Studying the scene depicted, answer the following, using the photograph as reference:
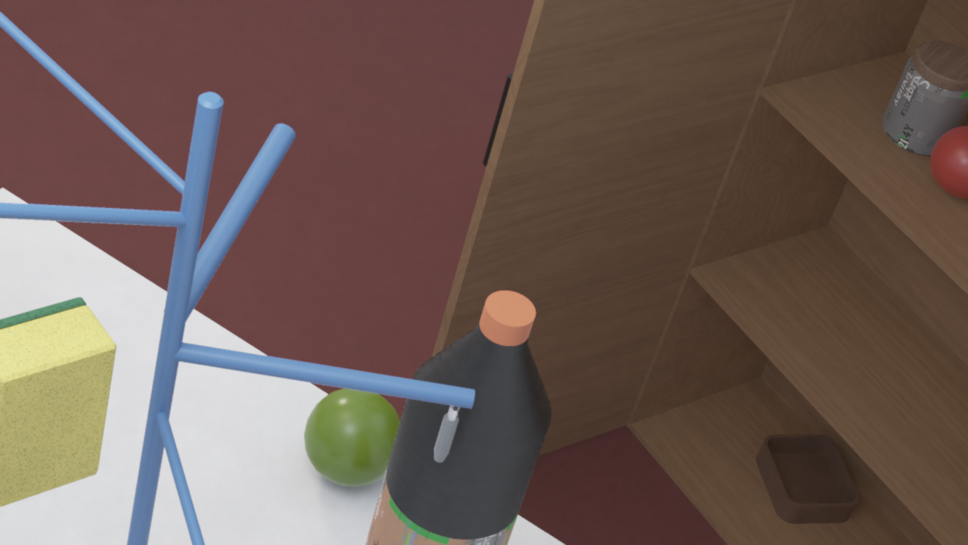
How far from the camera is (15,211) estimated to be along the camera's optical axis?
37.99 inches

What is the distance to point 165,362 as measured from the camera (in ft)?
3.65

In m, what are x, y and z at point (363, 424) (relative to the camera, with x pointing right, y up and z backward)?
(-0.085, -0.107, -1.410)

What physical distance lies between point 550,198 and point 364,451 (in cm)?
82.2

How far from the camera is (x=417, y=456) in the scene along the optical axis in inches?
47.50

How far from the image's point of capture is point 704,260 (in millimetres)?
2453

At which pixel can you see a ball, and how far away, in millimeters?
(351, 437), 1407 millimeters

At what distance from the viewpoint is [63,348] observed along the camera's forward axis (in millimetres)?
1010

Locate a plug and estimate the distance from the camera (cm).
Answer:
[446,434], 115.4 cm

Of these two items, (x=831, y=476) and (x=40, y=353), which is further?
(x=831, y=476)

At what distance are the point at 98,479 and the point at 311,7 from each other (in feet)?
6.10

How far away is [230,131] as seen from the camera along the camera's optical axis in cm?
290.7

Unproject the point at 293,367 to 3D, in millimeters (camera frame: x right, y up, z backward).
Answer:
(-107, -53, -1119)

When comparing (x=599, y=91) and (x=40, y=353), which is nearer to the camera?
(x=40, y=353)

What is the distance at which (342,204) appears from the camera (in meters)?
2.84

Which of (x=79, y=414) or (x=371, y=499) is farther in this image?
(x=371, y=499)

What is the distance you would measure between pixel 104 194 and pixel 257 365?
1685mm

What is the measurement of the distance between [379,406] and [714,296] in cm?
106.6

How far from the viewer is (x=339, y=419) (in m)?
1.41
